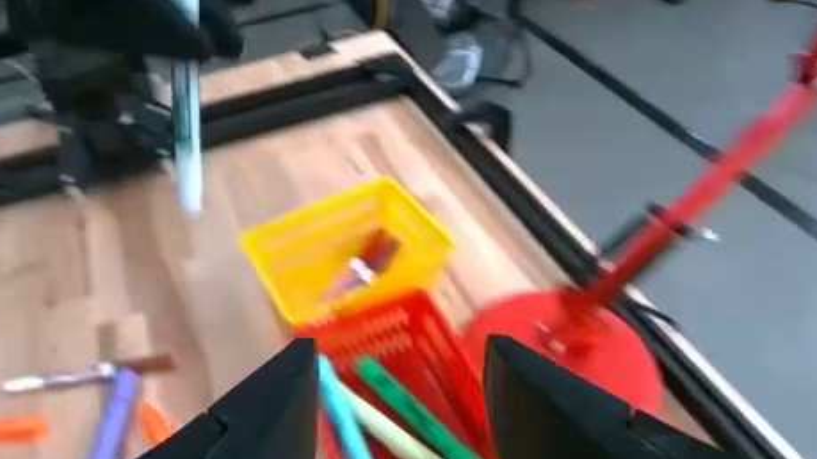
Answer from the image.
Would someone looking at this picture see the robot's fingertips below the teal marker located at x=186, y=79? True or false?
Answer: True
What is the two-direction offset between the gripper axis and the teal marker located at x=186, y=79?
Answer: 7.2 cm to the left; 4.4 cm up
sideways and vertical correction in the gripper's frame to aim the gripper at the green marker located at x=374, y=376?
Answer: 0.5 cm to the right; 18.0 cm down
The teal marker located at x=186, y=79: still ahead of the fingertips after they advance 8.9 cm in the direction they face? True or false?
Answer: True
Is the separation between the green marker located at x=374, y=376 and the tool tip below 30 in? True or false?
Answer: True
